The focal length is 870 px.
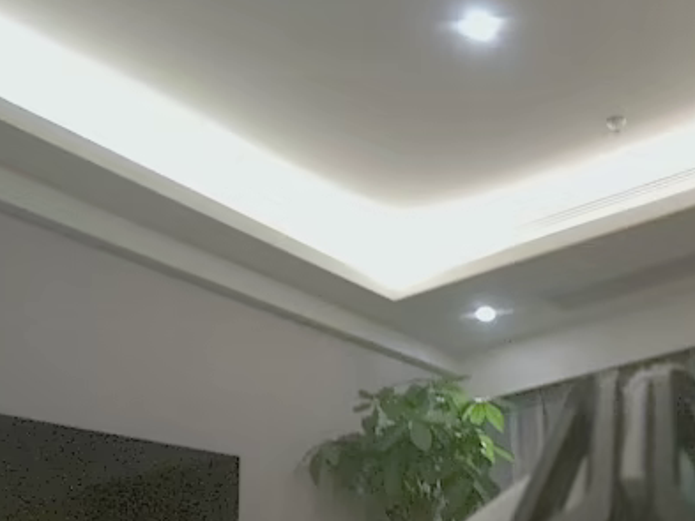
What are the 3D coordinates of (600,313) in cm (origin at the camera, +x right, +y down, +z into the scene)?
(114.3, 23.7, 394.4)

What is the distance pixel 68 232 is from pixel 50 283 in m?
0.188

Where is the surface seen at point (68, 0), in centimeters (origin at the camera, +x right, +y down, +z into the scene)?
(-69.0, -67.1, 265.2)

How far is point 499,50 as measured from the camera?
104.91 inches

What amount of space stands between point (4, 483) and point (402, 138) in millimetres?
1552

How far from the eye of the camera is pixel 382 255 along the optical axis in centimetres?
372.6

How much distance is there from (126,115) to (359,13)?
0.883 meters

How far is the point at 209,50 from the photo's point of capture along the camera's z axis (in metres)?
2.786

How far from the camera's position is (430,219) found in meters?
3.623

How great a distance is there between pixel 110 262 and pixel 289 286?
73.4cm

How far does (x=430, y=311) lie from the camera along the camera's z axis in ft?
13.158

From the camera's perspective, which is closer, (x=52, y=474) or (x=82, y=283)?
(x=52, y=474)

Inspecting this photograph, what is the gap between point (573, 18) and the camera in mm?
2499

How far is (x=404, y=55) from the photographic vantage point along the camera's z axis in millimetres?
2727

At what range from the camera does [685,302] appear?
3677 mm

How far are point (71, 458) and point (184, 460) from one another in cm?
36.4

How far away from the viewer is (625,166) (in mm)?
3149

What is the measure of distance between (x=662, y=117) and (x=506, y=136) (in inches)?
21.42

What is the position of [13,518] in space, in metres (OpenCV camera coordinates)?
(-0.838, 0.680, 2.581)

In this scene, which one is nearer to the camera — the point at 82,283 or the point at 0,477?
the point at 0,477
